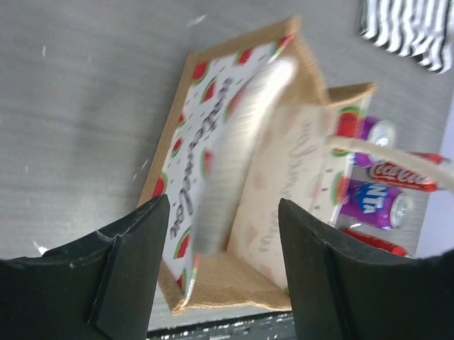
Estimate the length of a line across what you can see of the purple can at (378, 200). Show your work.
True span ~ 6.1 cm
Opposite edges: (371, 225), (384, 184)
Span in the image = sqrt((384 - 371)**2 + (225 - 184)**2) = 43 px
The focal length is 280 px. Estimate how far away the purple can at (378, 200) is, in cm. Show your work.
Depth = focal length * true span / span in the image = 280 * 6.1 / 43 = 39.7 cm
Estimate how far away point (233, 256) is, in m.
0.347
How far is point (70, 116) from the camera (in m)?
0.263
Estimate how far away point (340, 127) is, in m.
0.260
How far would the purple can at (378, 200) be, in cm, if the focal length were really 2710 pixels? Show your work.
Depth = focal length * true span / span in the image = 2710 * 6.1 / 43 = 384.4 cm
